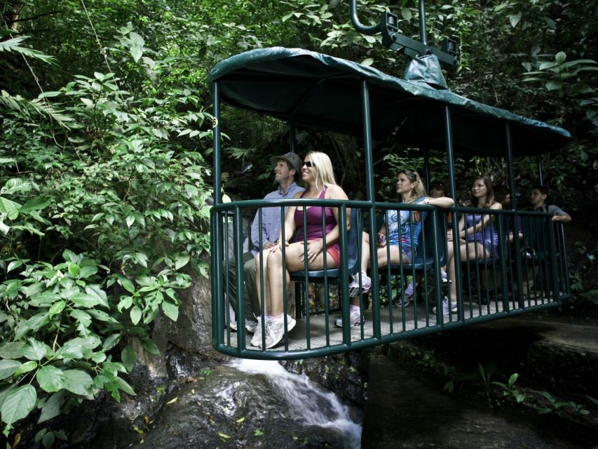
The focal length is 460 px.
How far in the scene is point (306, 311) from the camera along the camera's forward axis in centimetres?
262

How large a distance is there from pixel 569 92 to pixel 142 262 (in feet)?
16.1

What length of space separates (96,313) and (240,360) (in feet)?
8.40

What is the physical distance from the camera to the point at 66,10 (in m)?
5.91

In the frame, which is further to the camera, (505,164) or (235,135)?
(235,135)

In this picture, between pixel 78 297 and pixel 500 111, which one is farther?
pixel 500 111

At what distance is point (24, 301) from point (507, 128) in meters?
4.56

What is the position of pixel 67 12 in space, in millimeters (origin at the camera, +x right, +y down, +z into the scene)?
(-3085, -2818, 6067)

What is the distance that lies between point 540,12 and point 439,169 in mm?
3652

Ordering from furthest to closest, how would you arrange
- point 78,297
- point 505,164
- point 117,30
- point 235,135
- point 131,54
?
point 235,135
point 505,164
point 117,30
point 131,54
point 78,297

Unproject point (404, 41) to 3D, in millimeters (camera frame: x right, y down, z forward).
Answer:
(932, -1622, 4131)

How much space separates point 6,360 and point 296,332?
1956 millimetres

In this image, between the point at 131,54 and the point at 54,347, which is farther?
the point at 131,54

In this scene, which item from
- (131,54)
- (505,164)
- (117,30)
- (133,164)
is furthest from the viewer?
(505,164)

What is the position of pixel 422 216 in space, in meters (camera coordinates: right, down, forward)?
(0.94, -0.06, 3.56)

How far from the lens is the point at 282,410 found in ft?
16.1

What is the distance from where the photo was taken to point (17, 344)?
308 cm

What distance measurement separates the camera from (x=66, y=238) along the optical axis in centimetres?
470

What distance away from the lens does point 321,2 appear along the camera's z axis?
6.61m

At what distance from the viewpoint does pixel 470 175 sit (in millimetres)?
8899

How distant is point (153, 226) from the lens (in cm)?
439

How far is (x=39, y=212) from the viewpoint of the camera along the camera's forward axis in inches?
164

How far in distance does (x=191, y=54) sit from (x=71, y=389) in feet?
17.5
